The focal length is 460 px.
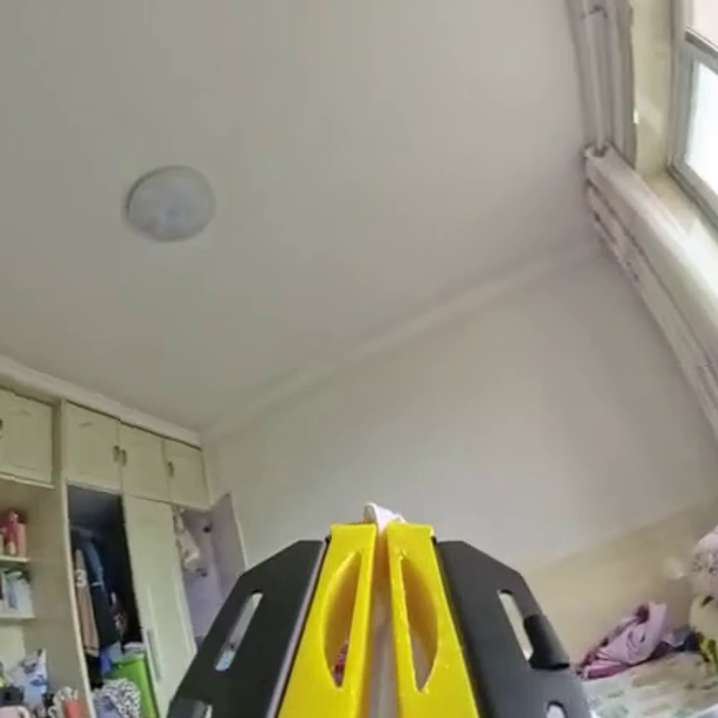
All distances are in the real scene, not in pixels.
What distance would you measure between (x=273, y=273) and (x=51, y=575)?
116.97 inches

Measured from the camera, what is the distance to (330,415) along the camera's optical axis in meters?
4.696

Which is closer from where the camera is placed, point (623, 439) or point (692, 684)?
point (692, 684)

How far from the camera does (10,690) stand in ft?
7.476

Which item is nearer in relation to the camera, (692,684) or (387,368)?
(692,684)

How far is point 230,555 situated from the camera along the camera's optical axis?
14.416 ft

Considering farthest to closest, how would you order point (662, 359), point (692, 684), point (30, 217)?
point (662, 359)
point (30, 217)
point (692, 684)

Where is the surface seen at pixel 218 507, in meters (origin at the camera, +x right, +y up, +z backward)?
(-1.534, -1.516, -4.733)

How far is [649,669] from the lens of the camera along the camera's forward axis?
1921mm

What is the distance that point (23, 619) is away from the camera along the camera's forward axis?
2.845m

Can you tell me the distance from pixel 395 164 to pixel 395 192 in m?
0.240

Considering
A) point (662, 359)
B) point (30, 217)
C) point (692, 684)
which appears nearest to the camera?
point (692, 684)

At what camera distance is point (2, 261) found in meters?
2.673

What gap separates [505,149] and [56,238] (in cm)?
311.2

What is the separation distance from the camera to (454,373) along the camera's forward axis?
4.351 meters

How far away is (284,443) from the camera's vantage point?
476.4cm

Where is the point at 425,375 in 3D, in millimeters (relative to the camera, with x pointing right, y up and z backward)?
(624, -144, -4475)

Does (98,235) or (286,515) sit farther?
(286,515)

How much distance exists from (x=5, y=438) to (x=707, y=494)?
5.499 meters

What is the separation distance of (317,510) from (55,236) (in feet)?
10.403

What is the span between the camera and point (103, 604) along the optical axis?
10.309 feet

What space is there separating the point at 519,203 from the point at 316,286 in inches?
71.65

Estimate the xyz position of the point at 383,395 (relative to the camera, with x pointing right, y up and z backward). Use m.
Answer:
(0.240, -0.343, -4.550)
